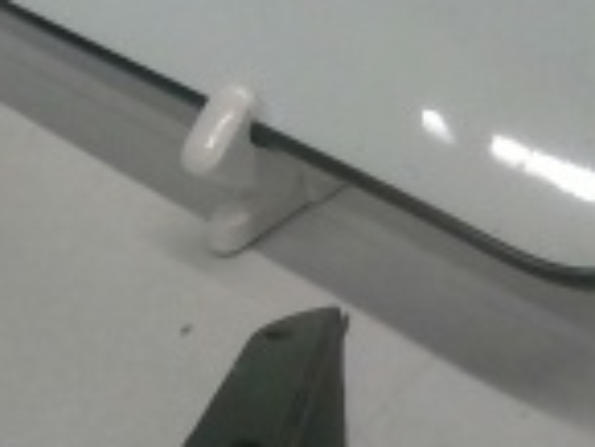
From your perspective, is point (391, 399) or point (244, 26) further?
point (244, 26)

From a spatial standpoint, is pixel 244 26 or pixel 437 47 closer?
pixel 437 47

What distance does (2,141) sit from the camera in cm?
27.7

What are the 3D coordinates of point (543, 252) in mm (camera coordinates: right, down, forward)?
(47, 5, 165)

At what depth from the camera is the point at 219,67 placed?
0.721 feet

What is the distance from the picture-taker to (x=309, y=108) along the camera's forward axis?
202 mm

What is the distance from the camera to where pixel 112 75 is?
29.7cm

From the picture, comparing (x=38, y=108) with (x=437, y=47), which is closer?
(x=437, y=47)

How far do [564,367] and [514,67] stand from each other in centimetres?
6.3

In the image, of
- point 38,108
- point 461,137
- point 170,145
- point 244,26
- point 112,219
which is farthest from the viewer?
point 38,108

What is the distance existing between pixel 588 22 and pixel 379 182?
0.052m

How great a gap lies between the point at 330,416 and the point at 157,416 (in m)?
0.107

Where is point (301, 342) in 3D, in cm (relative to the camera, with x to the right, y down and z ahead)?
(0.1, 1.3, 9.6)

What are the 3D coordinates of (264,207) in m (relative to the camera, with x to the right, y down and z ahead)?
(-0.007, -0.004, 0.223)

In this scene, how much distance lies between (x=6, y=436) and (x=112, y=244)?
59 millimetres

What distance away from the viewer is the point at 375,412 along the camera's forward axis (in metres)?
0.182

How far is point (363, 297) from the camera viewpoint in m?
0.208

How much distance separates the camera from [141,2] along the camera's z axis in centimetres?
24.0

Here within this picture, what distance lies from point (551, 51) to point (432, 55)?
0.026 meters

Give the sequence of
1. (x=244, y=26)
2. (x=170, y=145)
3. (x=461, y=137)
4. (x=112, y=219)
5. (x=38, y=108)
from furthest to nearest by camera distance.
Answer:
1. (x=38, y=108)
2. (x=170, y=145)
3. (x=112, y=219)
4. (x=244, y=26)
5. (x=461, y=137)

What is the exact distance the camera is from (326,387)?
91 mm

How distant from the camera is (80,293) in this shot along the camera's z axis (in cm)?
22.3

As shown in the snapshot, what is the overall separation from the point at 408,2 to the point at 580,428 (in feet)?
0.317
